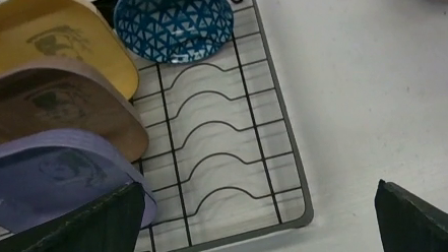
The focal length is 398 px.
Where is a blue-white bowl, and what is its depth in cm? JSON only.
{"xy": [172, 13], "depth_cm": 44.0}
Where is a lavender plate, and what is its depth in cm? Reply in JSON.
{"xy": [43, 180], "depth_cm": 35.0}
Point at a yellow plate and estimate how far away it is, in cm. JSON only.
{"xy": [43, 38], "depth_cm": 39.0}
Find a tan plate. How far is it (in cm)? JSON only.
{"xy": [49, 109], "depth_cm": 34.5}
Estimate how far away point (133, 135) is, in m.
0.39
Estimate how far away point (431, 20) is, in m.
0.42
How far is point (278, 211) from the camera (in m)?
0.39
